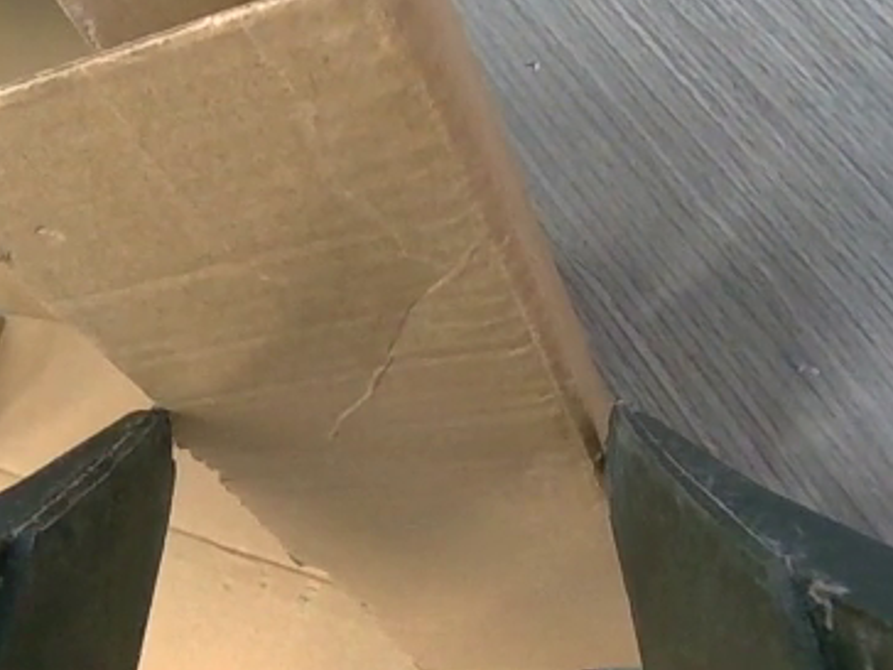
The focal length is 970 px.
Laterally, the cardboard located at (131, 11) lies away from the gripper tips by 2.6 centimeters to the left.
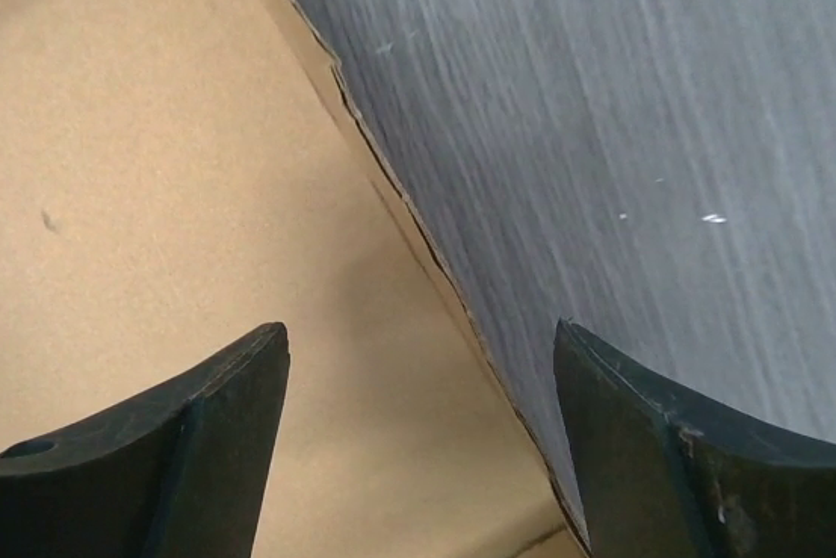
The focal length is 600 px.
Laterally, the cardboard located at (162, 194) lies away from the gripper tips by 7.7 centimeters to the left.
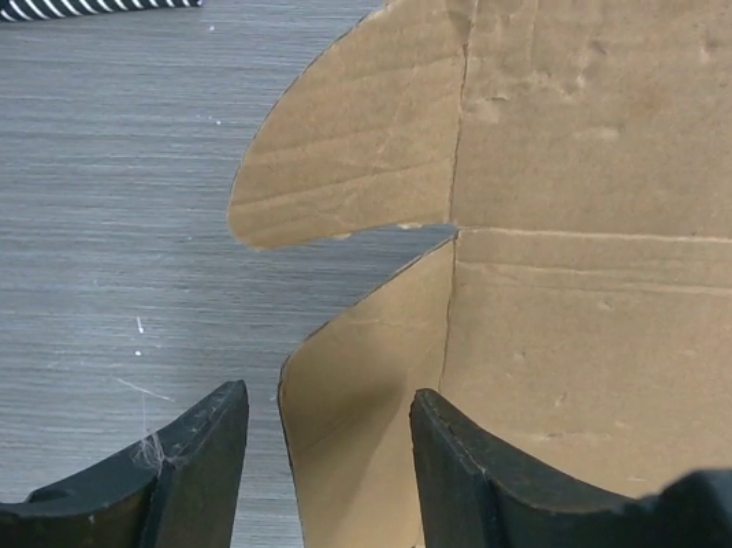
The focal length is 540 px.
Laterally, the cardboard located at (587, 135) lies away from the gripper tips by 7.0 centimeters to the right.
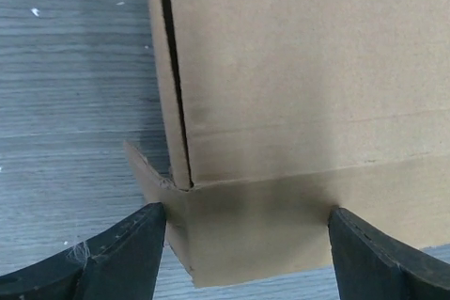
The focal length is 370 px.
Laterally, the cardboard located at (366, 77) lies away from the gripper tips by 4.7 centimeters to the right.
